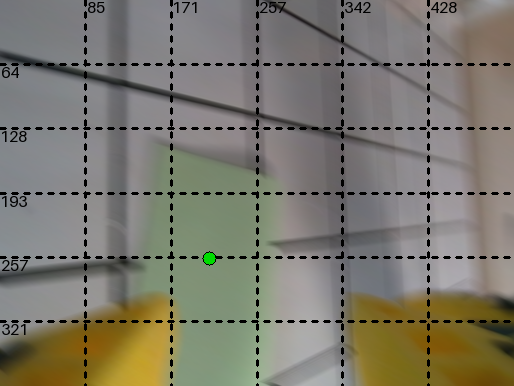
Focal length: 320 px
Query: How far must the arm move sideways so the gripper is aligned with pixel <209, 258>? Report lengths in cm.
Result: That's 3.2 cm to the left.
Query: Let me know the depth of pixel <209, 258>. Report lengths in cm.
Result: It's roughly 20.6 cm from the lens.
